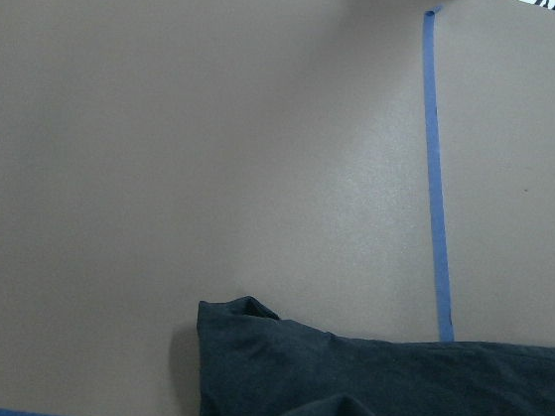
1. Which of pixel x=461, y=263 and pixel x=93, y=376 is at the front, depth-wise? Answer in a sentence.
Pixel x=93, y=376 is in front.
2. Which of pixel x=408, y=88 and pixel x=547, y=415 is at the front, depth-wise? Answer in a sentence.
Pixel x=547, y=415 is in front.
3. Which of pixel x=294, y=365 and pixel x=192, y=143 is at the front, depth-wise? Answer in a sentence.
Pixel x=294, y=365 is in front.
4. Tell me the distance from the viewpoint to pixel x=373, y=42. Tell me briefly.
14.6 inches.
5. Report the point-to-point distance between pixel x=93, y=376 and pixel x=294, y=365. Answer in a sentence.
I'd say 4.0 inches.
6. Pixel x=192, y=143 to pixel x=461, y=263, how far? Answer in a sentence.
The distance is about 7.6 inches.
